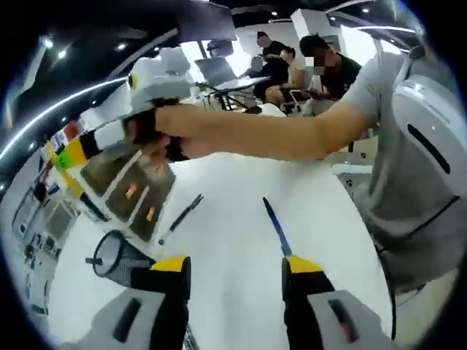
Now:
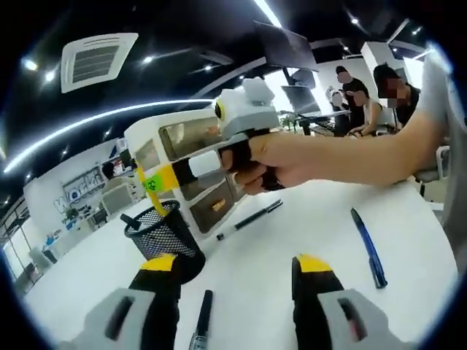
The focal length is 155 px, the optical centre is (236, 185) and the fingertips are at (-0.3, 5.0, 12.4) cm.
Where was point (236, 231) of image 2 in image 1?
[172, 233]
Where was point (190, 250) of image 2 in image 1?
[144, 261]
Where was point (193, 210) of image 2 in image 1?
[132, 226]
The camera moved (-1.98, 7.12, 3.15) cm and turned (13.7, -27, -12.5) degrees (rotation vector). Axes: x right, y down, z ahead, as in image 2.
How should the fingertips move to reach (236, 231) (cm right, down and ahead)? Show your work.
Match in image 1: (172, 233)
Lens distortion: small
With the camera's turn undone = (172, 233) rotated by (-13.7, 27, 12.5) degrees = (233, 263)
Shift in y = 263 - 231 = 32 px
Pixels from centre = 263 - 185 = 78 px
Depth = (focal length × move down - pixels from centre × move ahead) / shift = (155 × 7.12 - 78 × 3.15) / 32 = (1103.6 - 245.7) / 32 = 857.9 / 32 = 26.8 cm
Right of the camera ≈ 0.0 cm
Down from the camera ≈ 8.3 cm
From the fingertips = (right, down, depth) - fingertips = (0.0, 8.3, 26.8) - (-0.3, 5.0, 12.4) = (0.3, 3.3, 14.4) cm
If I closed now, would that point be between the fingertips? no
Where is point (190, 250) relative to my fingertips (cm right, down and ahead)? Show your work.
Match in image 1: (144, 261)
Lens distortion: too large to triangulate
Estimated depth ≈ 18.8 cm
Right of the camera ≈ -6.2 cm
Down from the camera ≈ 8.8 cm
From the fingertips = (right, down, depth) - fingertips = (-6.2, 8.8, 18.8) - (-0.3, 5.0, 12.4) = (-5.9, 3.8, 6.4) cm
If I closed now, would that point be between the fingertips? no
